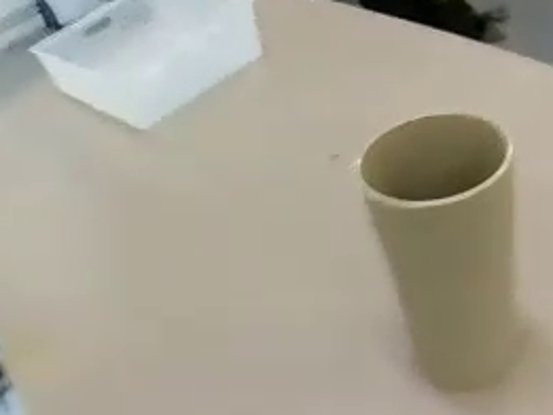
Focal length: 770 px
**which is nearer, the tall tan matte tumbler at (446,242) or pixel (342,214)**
The tall tan matte tumbler at (446,242)

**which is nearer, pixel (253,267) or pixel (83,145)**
Pixel (253,267)

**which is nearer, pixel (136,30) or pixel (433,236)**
Pixel (433,236)

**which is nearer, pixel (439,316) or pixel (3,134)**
Pixel (439,316)

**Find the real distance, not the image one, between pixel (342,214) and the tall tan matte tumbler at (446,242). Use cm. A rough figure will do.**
26cm

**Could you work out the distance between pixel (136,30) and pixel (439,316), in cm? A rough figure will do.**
82cm

